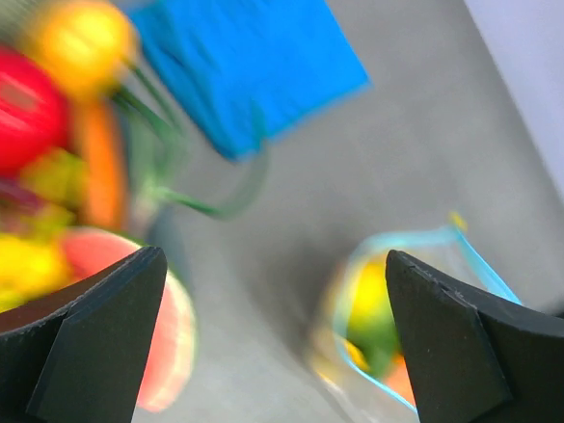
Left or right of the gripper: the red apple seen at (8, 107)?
Left
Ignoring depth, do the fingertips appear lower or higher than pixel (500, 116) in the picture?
Lower
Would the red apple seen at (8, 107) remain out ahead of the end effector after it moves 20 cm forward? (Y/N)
N
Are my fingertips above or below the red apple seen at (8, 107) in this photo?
Below
